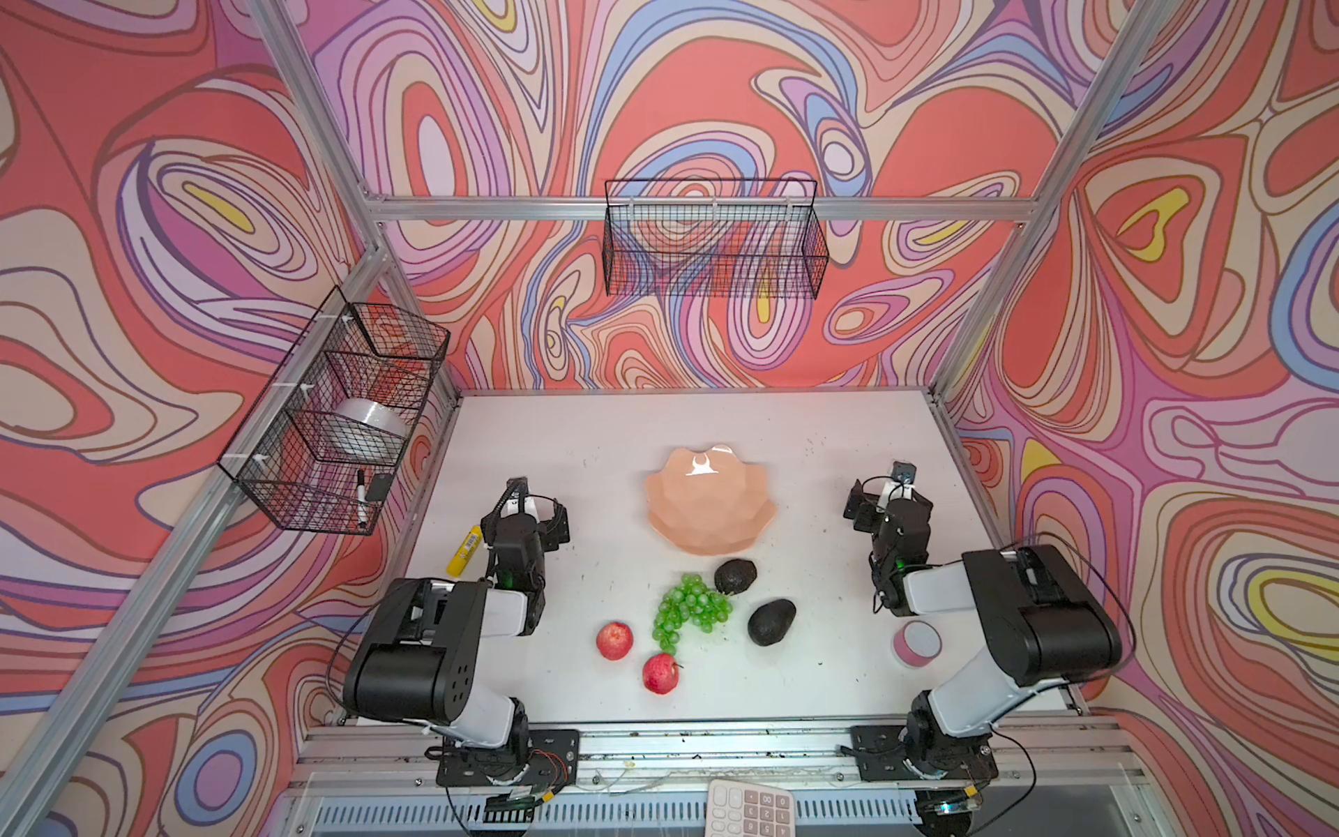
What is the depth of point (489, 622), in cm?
58.4
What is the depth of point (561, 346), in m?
1.18
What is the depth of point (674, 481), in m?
1.03
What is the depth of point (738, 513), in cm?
101.6
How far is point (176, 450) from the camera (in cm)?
57.4
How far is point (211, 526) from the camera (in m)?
0.59
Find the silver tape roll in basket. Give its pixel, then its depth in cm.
(356, 421), 70.1 cm
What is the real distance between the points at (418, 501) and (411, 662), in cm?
71.4
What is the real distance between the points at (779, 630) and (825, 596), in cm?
13.9
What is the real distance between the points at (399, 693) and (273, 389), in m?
0.51
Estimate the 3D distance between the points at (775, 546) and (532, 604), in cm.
47.5
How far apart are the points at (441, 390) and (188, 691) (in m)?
0.76
